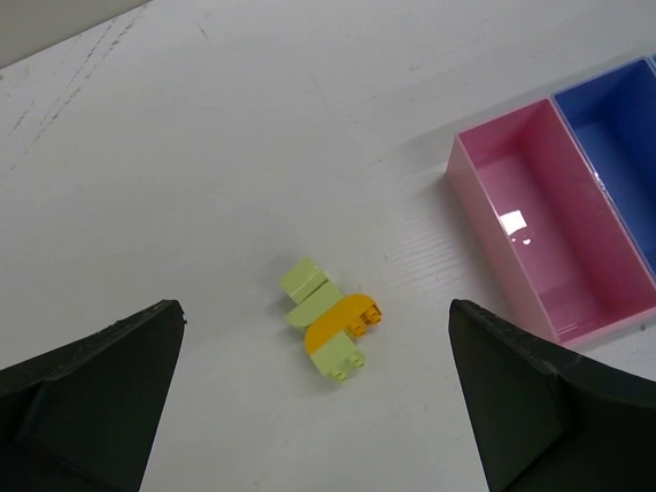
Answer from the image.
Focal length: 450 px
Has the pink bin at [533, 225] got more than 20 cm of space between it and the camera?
Yes.
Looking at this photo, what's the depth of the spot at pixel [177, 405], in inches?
It's about 14.9 in away.
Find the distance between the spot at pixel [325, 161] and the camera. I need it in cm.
I'd say 41.5 cm.
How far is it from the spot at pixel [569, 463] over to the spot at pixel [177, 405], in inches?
Close to 14.3 in.
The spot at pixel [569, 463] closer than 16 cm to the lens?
Yes.
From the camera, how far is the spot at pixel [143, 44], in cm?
Roughly 47.4 cm from the viewpoint.
